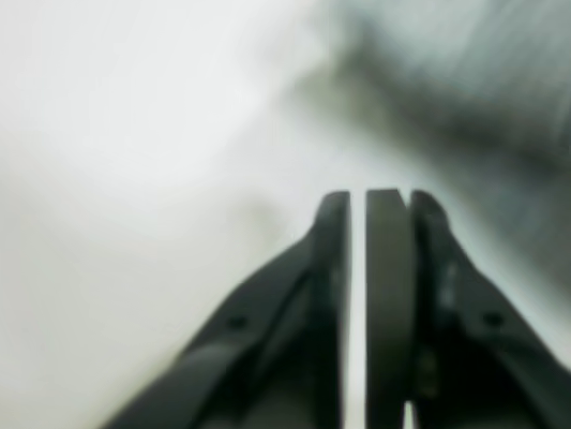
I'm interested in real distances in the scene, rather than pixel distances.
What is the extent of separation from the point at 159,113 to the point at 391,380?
15.5 cm

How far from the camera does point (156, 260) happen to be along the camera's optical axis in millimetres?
216

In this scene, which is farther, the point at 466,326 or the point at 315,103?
the point at 315,103

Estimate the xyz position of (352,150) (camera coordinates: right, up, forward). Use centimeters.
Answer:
(2.2, 2.0, 18.5)

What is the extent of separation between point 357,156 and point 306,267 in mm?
95

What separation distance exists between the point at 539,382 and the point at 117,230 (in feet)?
0.60

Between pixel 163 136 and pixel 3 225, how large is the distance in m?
0.08

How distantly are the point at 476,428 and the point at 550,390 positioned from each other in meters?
0.02

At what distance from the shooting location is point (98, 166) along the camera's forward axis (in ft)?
0.75

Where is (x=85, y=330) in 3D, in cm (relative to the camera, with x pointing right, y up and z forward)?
(-7.3, -4.4, 22.8)

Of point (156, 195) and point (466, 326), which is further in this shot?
point (156, 195)

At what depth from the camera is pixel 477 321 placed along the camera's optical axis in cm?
7.9

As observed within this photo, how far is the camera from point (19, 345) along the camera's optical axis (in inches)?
9.45

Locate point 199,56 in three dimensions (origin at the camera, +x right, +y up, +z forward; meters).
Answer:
(-0.028, 0.054, 0.212)

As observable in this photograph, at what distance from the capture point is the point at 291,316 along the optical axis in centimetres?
8.7

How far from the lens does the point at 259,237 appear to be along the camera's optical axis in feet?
0.65

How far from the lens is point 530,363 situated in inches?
2.73

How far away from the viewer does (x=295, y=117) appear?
195mm

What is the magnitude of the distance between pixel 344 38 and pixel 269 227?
0.214 ft

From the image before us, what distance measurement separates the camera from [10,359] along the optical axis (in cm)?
24.2
